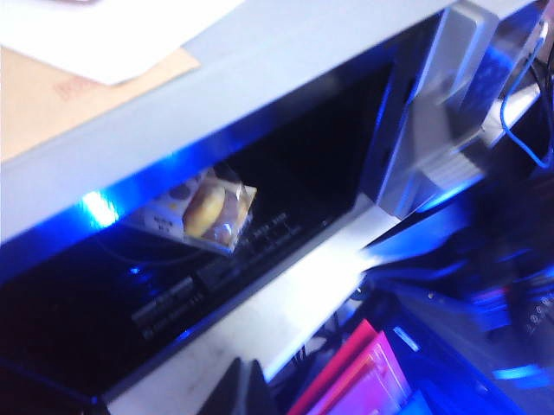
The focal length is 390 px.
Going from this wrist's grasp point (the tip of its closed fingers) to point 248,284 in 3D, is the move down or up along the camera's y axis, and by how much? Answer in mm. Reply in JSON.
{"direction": "down", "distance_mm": 35}

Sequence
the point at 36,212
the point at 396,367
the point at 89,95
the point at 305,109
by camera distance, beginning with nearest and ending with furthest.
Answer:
the point at 36,212, the point at 89,95, the point at 305,109, the point at 396,367

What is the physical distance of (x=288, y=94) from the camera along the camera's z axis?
8.12 inches

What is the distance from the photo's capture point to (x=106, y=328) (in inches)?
13.73

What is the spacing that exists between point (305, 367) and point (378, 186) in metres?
0.402

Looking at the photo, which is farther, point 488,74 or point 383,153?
point 383,153

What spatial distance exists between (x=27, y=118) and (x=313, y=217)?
284 mm

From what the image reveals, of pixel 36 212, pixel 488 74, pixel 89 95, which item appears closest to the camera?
pixel 36 212

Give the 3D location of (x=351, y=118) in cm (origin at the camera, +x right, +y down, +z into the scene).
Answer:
(5.7, -7.6, 33.2)

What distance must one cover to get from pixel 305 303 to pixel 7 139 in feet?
0.997

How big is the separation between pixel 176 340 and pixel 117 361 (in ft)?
0.163

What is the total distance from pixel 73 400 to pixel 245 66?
27.9cm

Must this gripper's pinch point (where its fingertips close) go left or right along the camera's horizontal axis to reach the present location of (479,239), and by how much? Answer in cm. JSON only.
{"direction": "right", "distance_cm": 11.6}

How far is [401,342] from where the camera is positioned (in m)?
0.723

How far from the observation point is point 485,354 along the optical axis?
24.81 inches

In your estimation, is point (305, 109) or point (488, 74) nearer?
point (305, 109)

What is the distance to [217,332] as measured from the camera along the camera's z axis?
388 mm

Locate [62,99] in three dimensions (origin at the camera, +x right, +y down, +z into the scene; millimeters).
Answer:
(-107, -52, 191)

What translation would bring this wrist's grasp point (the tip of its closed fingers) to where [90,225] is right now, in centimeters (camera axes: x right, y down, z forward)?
(-7.7, -3.0, 8.1)

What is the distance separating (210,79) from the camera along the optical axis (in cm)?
20.5

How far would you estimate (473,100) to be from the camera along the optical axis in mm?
326

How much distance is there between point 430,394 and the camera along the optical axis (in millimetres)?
716

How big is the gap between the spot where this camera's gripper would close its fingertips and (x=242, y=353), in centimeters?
31.2

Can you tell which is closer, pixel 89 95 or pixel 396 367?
pixel 89 95

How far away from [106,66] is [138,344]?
23.8 cm

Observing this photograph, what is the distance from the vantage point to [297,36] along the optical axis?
230 mm

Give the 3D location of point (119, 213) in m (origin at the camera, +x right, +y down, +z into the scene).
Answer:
(-0.076, 0.002, 0.182)
